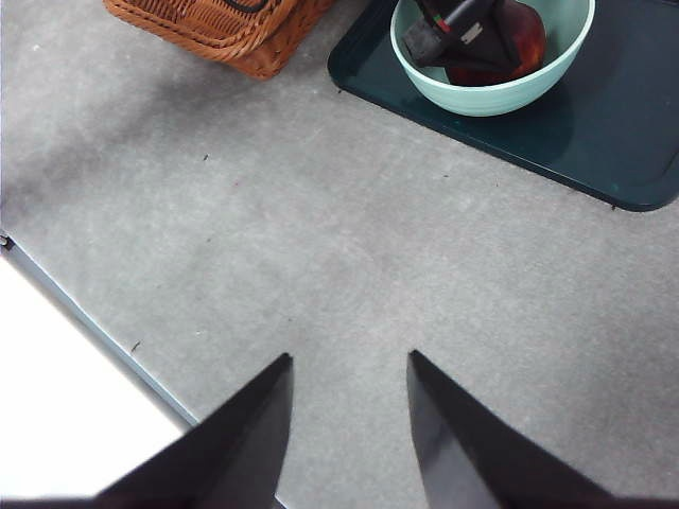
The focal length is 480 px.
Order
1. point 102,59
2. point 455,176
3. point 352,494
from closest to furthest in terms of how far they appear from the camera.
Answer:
point 352,494 < point 455,176 < point 102,59

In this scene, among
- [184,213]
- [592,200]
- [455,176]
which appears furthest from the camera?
[184,213]

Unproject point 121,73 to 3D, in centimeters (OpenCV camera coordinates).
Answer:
(-22.0, -17.4, 46.6)

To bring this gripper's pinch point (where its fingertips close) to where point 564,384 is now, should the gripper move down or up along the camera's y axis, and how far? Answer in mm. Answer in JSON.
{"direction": "down", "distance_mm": 41}

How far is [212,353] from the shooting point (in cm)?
32.3

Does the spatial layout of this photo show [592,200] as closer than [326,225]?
Yes

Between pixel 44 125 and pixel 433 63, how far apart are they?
0.388 meters

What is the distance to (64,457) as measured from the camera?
1.068 ft

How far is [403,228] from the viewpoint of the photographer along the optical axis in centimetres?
32.0

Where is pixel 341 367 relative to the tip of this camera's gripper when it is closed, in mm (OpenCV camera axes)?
(-5, 41, 172)

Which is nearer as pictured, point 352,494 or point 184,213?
point 352,494

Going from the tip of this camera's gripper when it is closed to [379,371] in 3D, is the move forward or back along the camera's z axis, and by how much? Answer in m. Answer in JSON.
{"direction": "forward", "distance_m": 0.165}

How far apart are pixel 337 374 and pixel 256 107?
0.768ft

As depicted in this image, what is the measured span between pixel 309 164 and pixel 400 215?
86 mm

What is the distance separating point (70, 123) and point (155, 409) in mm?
300

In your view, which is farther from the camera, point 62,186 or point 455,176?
point 62,186

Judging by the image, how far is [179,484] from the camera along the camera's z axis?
7.0 cm

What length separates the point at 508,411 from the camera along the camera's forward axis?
26.0cm

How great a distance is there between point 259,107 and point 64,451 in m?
0.292

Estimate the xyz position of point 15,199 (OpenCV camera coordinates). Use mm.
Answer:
(-304, -49, 439)

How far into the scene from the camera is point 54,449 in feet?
1.083

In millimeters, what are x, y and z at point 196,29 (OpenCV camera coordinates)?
(-141, -209, 448)

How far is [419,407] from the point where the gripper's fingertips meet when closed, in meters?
0.024

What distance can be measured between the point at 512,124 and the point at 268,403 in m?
0.284

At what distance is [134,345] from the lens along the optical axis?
0.343 meters

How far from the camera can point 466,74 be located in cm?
30.8

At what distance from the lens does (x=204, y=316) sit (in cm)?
33.6
